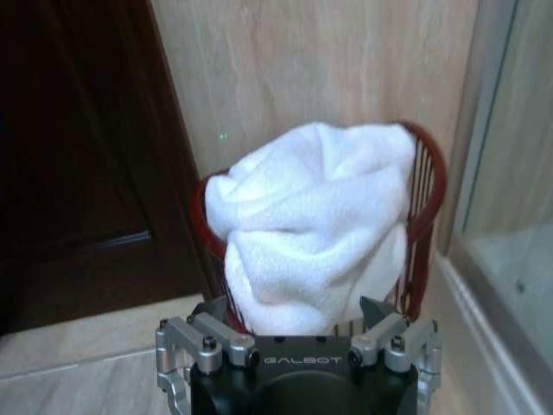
1. What's the camera depth reading for the surface at 512,181? I need it in millimetres. Number only.
459
2. which is nearer, the surface at 453,257 or the surface at 253,103
surface at 253,103
3. Tell me how far into the scene the surface at 16,35 sits, measured from the camera. I need it in millimetres. Number only.
516
4. What's the z-distance of the surface at 22,257 from the camera? I need it in millimetres. Number only.
745
5. Of the surface at 489,164 and the surface at 149,190, which lies nearer to the camera?
surface at 489,164
6. How far is the surface at 453,257 to the surface at 512,181? I need it in millimetres. Number only.
211
